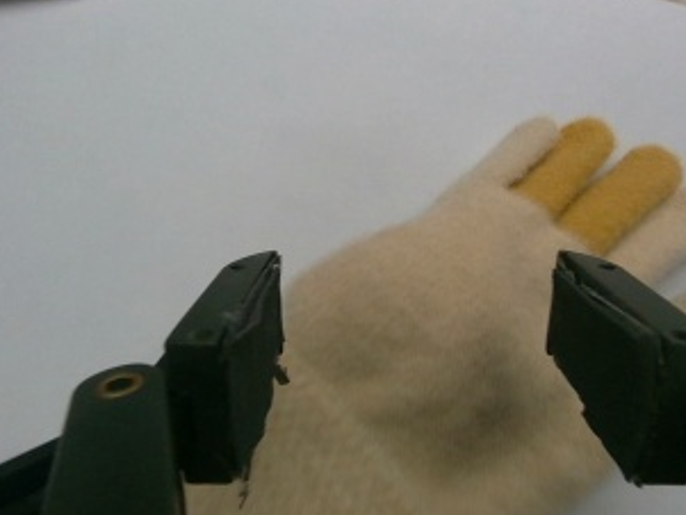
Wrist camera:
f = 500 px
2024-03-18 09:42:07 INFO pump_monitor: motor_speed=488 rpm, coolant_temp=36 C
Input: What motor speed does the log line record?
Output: The log line records a motor speed of 488 rpm.
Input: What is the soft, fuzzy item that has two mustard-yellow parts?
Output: A glove
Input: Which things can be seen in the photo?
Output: A glove, dark gripper jaws and a pale surface
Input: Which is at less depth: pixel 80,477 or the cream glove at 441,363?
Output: pixel 80,477
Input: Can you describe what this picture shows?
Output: A cream glove with two mustard-yellow fingers lies on a pale surface, with the dark jaws of a gripper in the foreground.
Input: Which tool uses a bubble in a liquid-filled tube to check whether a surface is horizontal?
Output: A spirit level
